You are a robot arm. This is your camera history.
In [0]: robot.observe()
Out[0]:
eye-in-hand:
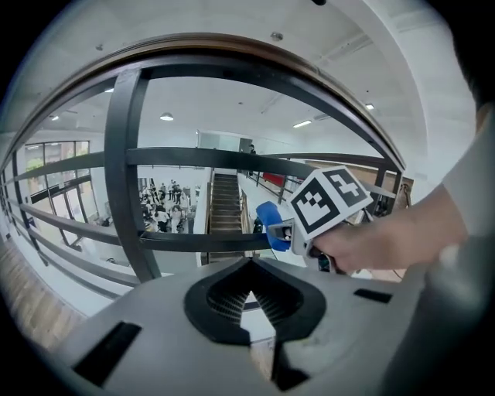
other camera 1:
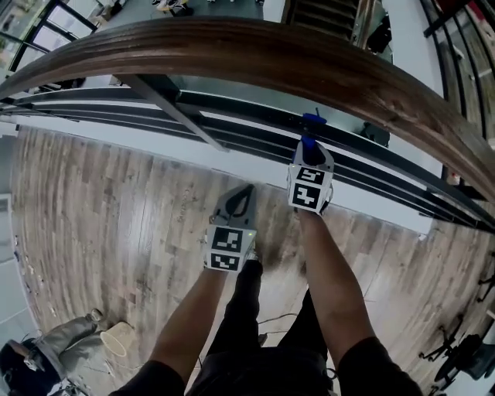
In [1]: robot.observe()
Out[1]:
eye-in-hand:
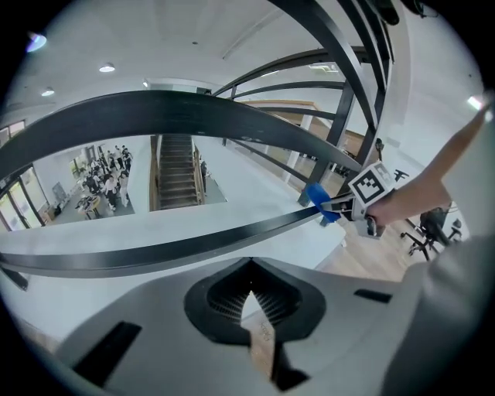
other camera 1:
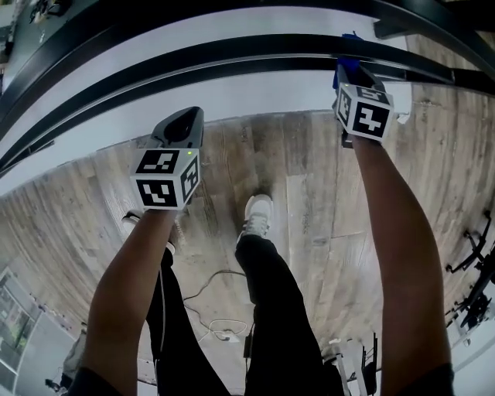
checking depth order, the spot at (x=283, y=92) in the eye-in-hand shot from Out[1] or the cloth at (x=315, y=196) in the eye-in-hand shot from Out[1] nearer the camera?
The cloth at (x=315, y=196) in the eye-in-hand shot from Out[1].
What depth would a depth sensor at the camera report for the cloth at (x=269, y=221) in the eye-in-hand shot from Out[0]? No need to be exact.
0.3 m.
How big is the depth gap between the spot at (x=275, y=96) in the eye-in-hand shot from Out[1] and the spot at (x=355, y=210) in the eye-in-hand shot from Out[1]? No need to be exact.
4.6 m.
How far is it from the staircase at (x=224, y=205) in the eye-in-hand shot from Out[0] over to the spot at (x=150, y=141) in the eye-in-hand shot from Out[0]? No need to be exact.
5.3 m.
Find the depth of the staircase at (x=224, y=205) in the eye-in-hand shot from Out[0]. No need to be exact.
4.9 m.
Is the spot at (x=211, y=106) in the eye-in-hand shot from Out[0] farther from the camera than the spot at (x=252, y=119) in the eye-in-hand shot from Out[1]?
Yes.
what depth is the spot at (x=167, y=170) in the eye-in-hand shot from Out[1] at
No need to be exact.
3.5 m.
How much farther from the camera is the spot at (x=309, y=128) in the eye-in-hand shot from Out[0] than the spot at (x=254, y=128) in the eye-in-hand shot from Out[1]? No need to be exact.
5.4 m.
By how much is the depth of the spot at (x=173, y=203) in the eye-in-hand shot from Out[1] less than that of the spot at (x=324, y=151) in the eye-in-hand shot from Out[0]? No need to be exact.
1.7 m.
